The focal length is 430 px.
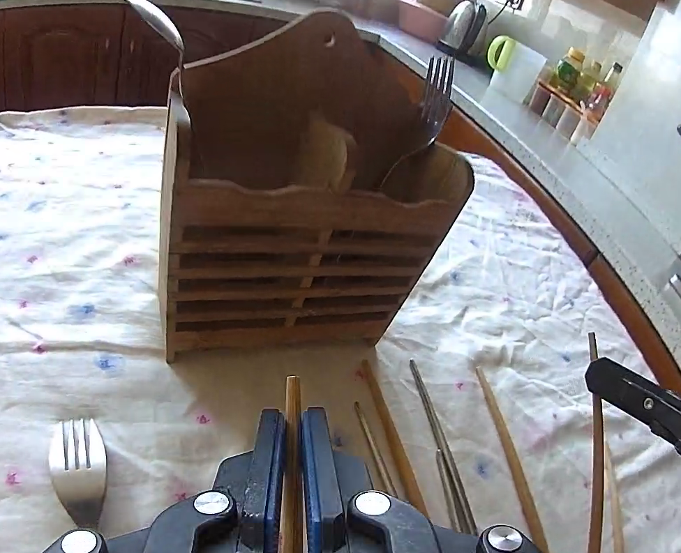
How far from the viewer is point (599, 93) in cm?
94.6

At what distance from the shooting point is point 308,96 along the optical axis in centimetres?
20.7

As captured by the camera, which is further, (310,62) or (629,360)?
(629,360)

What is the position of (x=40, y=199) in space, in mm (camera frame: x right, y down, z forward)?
(-237, -68, 281)

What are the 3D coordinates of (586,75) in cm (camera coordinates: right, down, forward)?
(74.1, -59.9, 102.4)

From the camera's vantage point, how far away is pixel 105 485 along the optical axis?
0.15 meters

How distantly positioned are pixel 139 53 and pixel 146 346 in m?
1.07

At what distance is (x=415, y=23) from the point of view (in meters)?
1.39

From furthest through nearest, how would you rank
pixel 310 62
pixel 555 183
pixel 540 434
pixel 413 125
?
pixel 555 183, pixel 540 434, pixel 413 125, pixel 310 62

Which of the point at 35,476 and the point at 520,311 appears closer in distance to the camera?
the point at 35,476

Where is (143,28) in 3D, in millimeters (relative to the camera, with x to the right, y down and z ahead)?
(-494, -676, 920)

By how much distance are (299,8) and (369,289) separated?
3.865 feet

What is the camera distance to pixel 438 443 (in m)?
0.25

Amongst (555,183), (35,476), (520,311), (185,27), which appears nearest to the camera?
(35,476)

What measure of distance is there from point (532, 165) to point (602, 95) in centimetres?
57.8

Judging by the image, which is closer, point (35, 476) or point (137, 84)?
point (35, 476)

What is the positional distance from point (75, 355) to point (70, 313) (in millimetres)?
32

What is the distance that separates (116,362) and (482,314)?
287 mm

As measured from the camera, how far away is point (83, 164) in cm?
32.9

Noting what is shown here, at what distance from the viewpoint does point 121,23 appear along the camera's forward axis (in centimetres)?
88.7

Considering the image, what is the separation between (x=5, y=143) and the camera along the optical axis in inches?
12.53

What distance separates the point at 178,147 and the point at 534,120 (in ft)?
3.30

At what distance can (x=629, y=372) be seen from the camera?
6.66 inches
